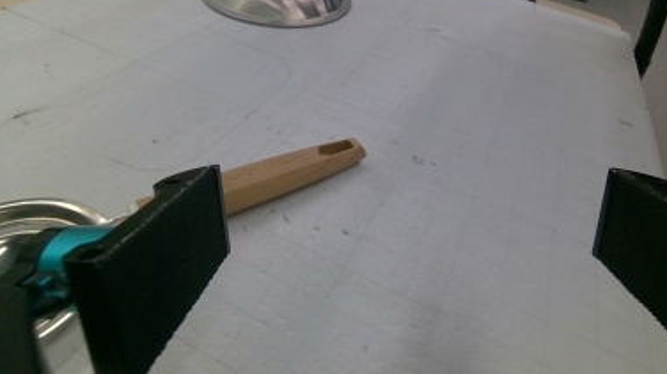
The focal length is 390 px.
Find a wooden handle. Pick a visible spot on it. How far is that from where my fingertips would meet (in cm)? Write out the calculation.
Where the fingertips would meet: pixel (405, 186), depth ≈ 11.4 cm
Wooden handle: pixel (266, 178), depth ≈ 19.3 cm
Ahead = object depth − fingertip depth = 19.3 − 11.4 = 7.9 cm
Right of the fingertips ≈ -6.3 cm
Down from the fingertips ≈ 0.1 cm
Straight-line distance = √(ahead² + right² + down²) = √(7.9² + (-6.3)² + 0.1²) = 10.1 cm
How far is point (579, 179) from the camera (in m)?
0.259
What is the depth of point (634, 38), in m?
2.182
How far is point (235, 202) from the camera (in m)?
0.184
